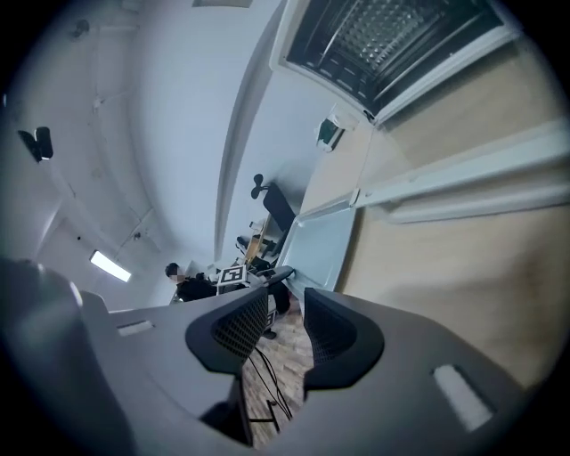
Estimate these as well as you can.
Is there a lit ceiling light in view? Yes, a bright rectangular light is on at the left.
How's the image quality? Slightly soft, with dark corners
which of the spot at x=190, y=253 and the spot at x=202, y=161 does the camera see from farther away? spot at x=190, y=253
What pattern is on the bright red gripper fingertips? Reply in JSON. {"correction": "The gripper fingertips are black, not bright red", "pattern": "textured grid"}
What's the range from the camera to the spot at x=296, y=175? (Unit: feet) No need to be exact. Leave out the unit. 5
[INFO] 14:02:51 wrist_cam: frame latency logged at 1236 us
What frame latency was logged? The logged frame latency was 1236 us.
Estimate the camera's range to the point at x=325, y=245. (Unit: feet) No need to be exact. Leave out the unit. 1
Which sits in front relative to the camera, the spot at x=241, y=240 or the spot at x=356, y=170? spot at x=356, y=170
